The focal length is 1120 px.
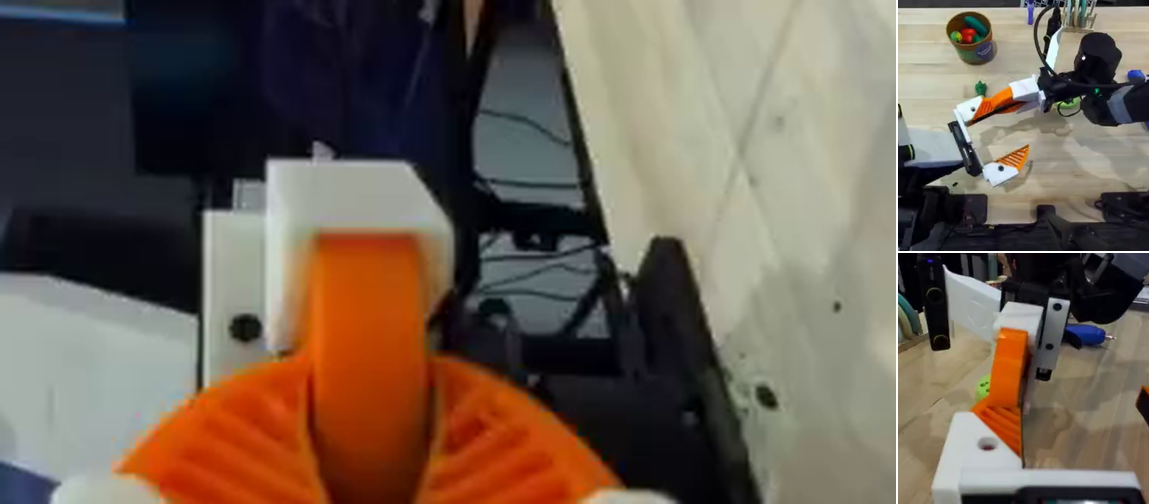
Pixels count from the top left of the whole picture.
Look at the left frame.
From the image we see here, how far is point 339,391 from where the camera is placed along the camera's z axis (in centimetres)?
15.1

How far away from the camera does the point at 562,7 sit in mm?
729

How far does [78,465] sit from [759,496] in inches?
9.57

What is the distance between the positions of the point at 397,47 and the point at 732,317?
66.2cm

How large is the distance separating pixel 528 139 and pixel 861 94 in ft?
7.70

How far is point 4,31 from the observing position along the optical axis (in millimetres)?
3488

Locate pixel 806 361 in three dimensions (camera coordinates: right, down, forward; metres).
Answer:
(0.120, 0.038, 0.393)

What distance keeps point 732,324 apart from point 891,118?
11.9cm

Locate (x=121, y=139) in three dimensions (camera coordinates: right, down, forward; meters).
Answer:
(-0.975, -0.334, 3.286)

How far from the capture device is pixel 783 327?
1.342 feet

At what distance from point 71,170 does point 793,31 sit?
301.7cm

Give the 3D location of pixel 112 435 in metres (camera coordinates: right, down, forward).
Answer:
(-0.094, 0.051, 0.306)

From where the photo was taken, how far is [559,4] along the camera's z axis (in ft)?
2.42

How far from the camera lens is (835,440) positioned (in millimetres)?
368

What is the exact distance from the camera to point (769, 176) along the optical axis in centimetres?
43.0

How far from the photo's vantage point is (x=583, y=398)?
1.444 ft

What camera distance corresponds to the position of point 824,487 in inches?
14.72

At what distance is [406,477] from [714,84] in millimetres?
370
